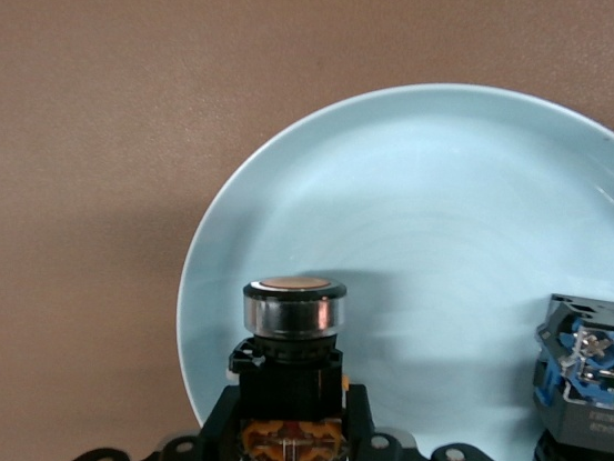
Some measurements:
**Question:** Guess how far the orange switch is from the lens. Measure in centimetres. Return JSON.
**Answer:** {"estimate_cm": 13.7}

**Question:** From the camera, how far is the spot at pixel (204, 456)? Measure in centimetres. Return JSON.
**Answer:** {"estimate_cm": 11.3}

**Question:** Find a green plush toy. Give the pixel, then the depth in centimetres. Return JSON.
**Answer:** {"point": null, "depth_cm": null}

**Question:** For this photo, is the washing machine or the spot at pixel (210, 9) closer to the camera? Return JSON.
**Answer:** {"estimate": null}

**Question:** Which sits closer to the camera, the spot at pixel (3, 357) or the spot at pixel (297, 81), in this frame? Return JSON.
**Answer:** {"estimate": "spot at pixel (297, 81)"}

